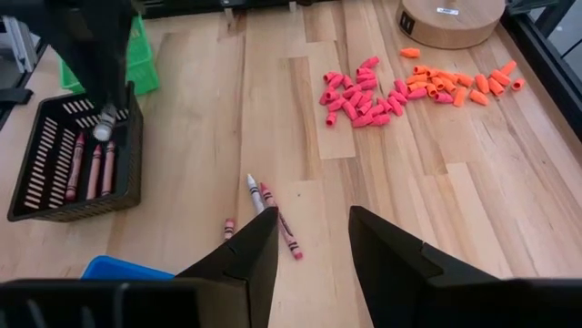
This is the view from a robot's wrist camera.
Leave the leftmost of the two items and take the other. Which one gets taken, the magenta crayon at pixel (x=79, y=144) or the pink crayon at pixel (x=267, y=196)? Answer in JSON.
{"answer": "the pink crayon"}
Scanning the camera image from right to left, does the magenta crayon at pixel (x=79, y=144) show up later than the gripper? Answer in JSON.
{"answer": "yes"}
